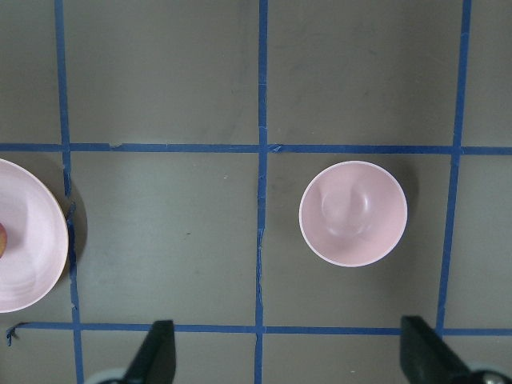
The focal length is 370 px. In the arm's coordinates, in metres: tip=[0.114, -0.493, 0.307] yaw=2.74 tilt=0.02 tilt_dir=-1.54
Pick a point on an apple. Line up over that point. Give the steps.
Apple: pixel (2, 230)
Spot straight below the gripper: (271, 219)
Error right in the image ≈ -0.334 m
Error up in the image ≈ -0.006 m
Image right, in the arm's axes = (cos(yaw), sin(yaw)) = (cos(2.74), sin(2.74)) = (-0.920, 0.391)
Image up, in the arm's axes = (-sin(yaw), cos(yaw)) = (-0.391, -0.920)
Move = error right × image right + error up × image up = -0.334 × (-0.920, 0.391) + (-0.006) × (-0.391, -0.920) = (0.310, -0.125) m
Goal = tip + move = (0.114, -0.493) + (0.310, -0.125) = (0.424, -0.618) m
Distance to move = √(0.310² + (-0.125)²) = 0.334 m
Lined up before moving (within 0.02 m)? 0.334 ≥ 0.02, so no
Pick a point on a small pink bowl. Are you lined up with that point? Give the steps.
Small pink bowl: pixel (353, 211)
Spot straight below the gripper: (271, 219)
Error right in the image ≈ 0.100 m
Error up in the image ≈ 0.008 m
Image right, in the arm's axes = (cos(yaw), sin(yaw)) = (cos(2.74), sin(2.74)) = (-0.920, 0.391)
Image up, in the arm's axes = (-sin(yaw), cos(yaw)) = (-0.391, -0.920)
Move = error right × image right + error up × image up = 0.100 × (-0.920, 0.391) + 0.008 × (-0.391, -0.920) = (-0.095, 0.032) m
Goal = tip + move = (0.114, -0.493) + (-0.095, 0.032) = (0.019, -0.461) m
Distance to move = √((-0.095)² + 0.032²) = 0.100 m
Lined up (within 0.02 m)? 0.100 ≥ 0.02, so no
